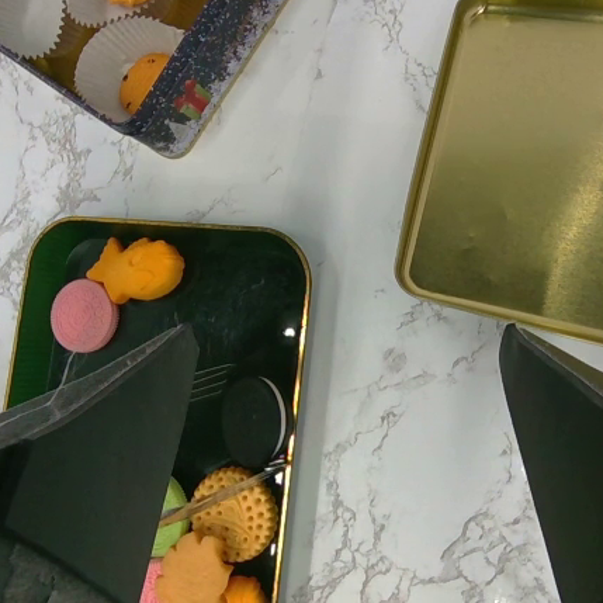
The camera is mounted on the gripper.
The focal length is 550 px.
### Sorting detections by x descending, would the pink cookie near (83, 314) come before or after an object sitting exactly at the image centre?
after

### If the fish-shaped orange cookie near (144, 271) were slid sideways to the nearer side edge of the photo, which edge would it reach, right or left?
left

